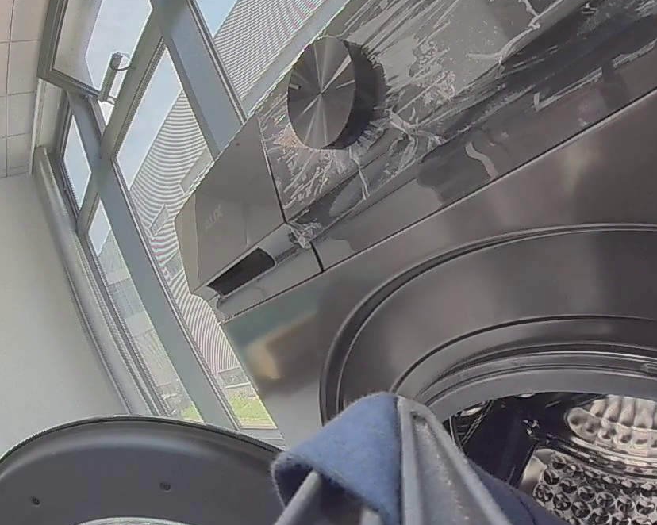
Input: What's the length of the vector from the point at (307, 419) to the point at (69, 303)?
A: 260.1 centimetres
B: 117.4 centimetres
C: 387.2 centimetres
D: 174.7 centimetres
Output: C
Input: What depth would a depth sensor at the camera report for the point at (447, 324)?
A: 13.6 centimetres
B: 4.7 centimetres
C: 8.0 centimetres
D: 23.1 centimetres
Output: D
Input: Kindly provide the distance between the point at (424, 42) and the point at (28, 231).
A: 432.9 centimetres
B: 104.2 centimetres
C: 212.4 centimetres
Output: A
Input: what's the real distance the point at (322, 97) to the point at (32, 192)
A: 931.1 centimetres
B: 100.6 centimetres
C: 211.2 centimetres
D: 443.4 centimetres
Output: D
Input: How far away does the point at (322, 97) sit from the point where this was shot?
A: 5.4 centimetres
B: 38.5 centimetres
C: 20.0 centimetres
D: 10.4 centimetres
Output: C
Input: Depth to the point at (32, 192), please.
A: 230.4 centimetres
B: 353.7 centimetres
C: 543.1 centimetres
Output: B
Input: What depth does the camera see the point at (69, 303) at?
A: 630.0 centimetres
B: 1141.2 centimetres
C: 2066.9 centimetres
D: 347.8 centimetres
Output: D
